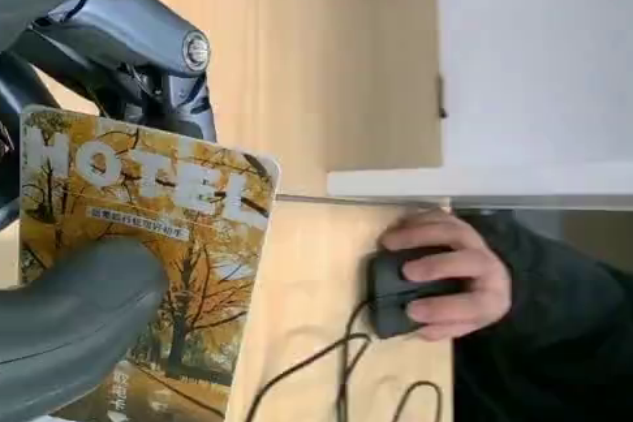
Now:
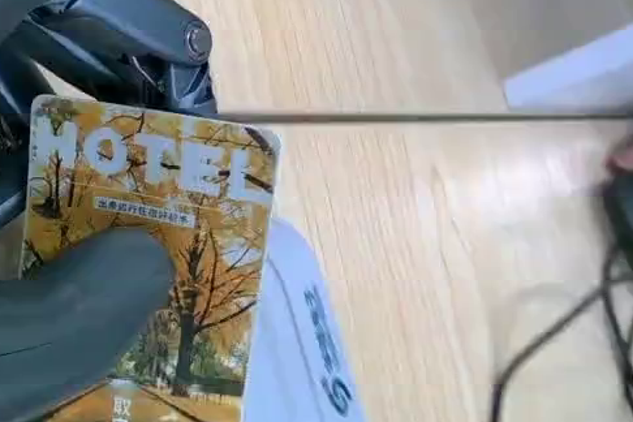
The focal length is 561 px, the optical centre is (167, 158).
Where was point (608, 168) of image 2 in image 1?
[377, 244]
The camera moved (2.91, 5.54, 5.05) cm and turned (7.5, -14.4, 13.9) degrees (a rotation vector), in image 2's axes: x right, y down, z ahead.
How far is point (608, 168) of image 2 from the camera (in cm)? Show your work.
Same point in image 1: (377, 244)
Lens distortion: too large to triangulate
Depth ≈ 29.0 cm
